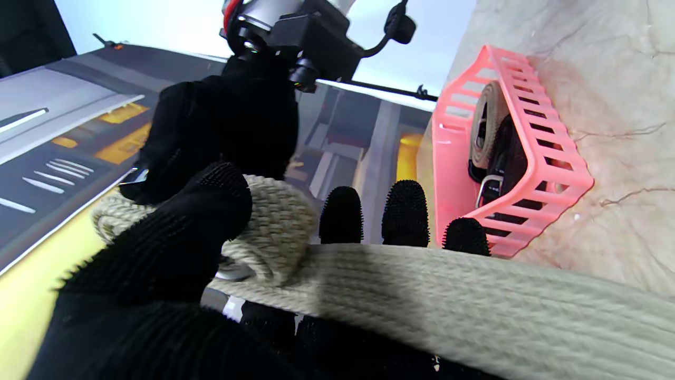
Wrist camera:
How do the spot at (548, 249) and the spot at (181, 218) compare, which is closer to the camera? The spot at (181, 218)
Tell me the distance from the camera to the spot at (337, 60). Around 15.3 cm
Is it more than 200 cm from the camera to the spot at (168, 39)? No
Checking: how far is the spot at (471, 360) from my camera right now? Around 6.9 cm
Looking at this photo, is the spot at (412, 155) or the spot at (116, 290) farther from where the picture was taken? The spot at (412, 155)
